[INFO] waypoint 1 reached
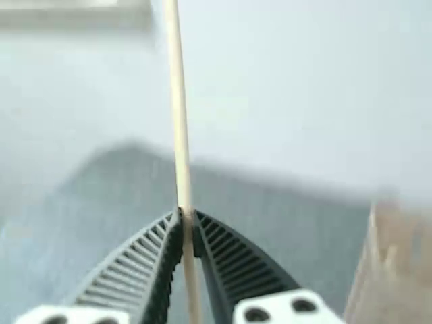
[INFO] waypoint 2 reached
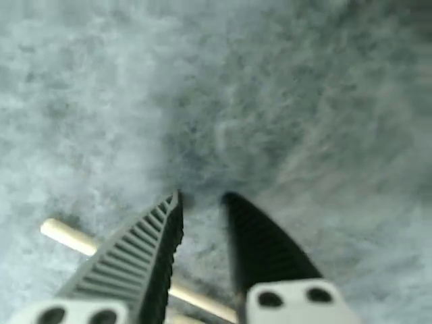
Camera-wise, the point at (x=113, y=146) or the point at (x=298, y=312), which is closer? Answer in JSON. {"answer": "point at (x=298, y=312)"}
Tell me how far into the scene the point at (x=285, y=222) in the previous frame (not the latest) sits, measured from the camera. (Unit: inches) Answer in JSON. {"answer_in": 18.3}
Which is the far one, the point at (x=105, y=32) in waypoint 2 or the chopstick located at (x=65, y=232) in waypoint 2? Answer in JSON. {"answer": "chopstick located at (x=65, y=232) in waypoint 2"}
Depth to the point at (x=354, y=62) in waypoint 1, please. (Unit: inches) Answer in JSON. {"answer_in": 16.1}
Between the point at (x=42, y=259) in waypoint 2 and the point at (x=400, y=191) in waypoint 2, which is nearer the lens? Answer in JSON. {"answer": "point at (x=400, y=191) in waypoint 2"}
